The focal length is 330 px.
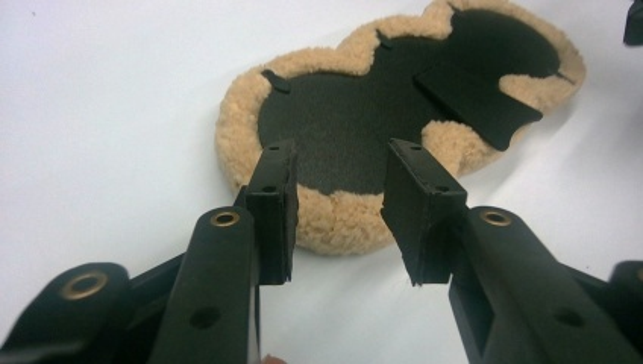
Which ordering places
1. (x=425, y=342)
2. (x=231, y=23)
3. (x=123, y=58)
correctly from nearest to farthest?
(x=425, y=342) < (x=123, y=58) < (x=231, y=23)

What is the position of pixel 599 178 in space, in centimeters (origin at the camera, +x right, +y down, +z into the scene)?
(19.3, -0.3, 22.7)

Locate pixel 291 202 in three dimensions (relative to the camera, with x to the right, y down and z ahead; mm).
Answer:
(-9, 6, 95)

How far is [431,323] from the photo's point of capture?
0.155 meters

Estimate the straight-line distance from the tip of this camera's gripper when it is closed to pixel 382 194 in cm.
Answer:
5.7

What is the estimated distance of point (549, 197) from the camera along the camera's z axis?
210 millimetres

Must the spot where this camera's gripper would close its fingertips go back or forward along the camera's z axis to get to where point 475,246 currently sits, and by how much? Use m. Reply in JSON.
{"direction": "back", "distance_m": 0.037}

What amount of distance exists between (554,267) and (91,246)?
0.573 feet

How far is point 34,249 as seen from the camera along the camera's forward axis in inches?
5.75

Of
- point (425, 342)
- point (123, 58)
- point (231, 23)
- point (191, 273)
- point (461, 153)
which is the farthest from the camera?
point (231, 23)

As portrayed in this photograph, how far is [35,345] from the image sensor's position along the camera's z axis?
0.157ft

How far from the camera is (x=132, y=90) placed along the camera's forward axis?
208mm

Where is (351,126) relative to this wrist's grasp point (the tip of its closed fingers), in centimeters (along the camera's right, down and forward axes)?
(1.2, -2.6, 7.5)

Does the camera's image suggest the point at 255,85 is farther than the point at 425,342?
Yes

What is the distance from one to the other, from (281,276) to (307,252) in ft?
0.262

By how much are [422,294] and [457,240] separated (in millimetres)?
93

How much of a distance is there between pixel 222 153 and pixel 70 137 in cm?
9.3

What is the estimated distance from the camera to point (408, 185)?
91mm

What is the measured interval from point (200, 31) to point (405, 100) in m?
0.167

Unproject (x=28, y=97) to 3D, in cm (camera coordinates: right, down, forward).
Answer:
(-17.2, -4.9, 19.1)

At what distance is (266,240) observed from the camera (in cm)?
8.3

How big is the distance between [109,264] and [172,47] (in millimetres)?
217

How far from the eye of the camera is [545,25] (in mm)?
278

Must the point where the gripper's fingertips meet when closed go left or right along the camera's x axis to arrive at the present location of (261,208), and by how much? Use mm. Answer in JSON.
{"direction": "left", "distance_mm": 19}

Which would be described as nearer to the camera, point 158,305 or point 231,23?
point 158,305

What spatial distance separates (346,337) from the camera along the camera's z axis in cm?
14.6

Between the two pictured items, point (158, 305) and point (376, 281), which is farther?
point (376, 281)
